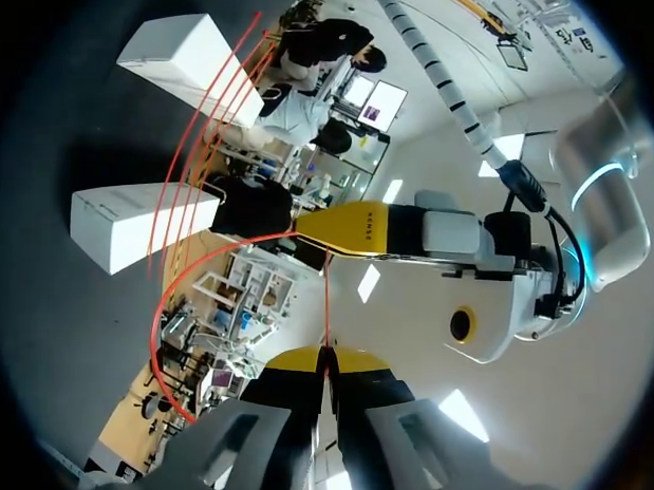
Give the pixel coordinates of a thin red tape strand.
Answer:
(325, 303)

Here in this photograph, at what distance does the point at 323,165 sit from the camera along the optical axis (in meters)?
5.78

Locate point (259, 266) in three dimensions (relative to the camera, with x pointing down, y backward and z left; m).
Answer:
(0.456, -4.579, 1.438)

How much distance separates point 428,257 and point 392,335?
9.164 feet

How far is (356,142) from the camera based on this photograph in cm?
573.5

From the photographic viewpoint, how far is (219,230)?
1.38 metres

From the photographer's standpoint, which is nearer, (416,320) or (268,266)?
(416,320)

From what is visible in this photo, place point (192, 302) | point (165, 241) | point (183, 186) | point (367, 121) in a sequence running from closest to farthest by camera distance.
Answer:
point (165, 241)
point (183, 186)
point (367, 121)
point (192, 302)

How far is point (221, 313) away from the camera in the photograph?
187.34 inches

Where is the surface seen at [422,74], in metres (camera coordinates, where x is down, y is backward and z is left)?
(-2.392, -2.218, -1.319)

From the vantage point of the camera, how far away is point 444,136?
10.877 ft

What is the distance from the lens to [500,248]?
11.7 cm

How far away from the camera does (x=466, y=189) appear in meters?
2.33

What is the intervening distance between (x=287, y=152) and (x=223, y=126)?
61.6cm

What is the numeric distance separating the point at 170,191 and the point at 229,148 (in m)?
2.23

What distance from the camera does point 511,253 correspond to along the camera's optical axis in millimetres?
106

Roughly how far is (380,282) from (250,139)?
9.424 feet

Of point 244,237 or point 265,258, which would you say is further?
point 265,258
